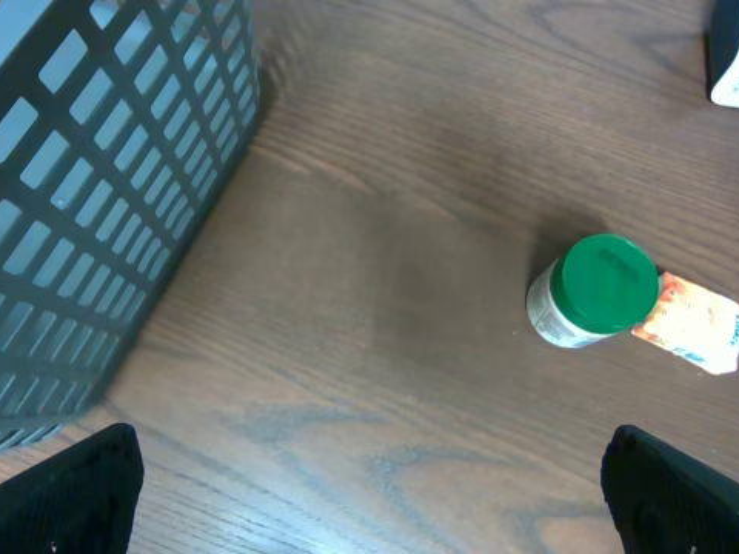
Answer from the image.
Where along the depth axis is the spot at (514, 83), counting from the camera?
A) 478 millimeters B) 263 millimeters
A) 478 millimeters
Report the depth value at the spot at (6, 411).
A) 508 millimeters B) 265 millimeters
B) 265 millimeters
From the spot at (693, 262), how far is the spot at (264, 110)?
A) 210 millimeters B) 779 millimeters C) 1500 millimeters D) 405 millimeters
D) 405 millimeters
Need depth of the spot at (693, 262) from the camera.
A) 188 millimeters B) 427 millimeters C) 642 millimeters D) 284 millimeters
B) 427 millimeters
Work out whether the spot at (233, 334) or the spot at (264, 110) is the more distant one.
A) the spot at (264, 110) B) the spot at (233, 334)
A) the spot at (264, 110)
